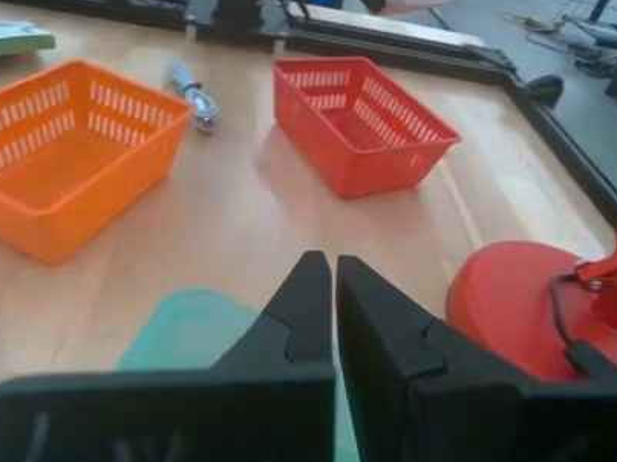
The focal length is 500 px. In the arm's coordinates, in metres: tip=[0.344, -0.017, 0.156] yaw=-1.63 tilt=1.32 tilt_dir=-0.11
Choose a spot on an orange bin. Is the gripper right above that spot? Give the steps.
Orange bin: pixel (35, 161)
Going straight down, the gripper lands: below the image
Error right in the image ~ -0.177 m
Error up in the image ~ 0.244 m
Image right, in the arm's axes = (cos(yaw), sin(yaw)) = (cos(-1.63), sin(-1.63)) = (-0.059, -0.998)
Image up, in the arm's axes = (-sin(yaw), cos(yaw)) = (0.998, -0.059)
Move = error right * image right + error up * image up = -0.177 * (-0.059, -0.998) + 0.244 * (0.998, -0.059) = (0.254, 0.162) m
Goal = tip + move = (0.344, -0.017) + (0.254, 0.162) = (0.598, 0.145) m
Distance to move = sqrt(0.254**2 + 0.162**2) = 0.301 m
Lined up (within 0.02 m)? 0.301 >= 0.02, so no
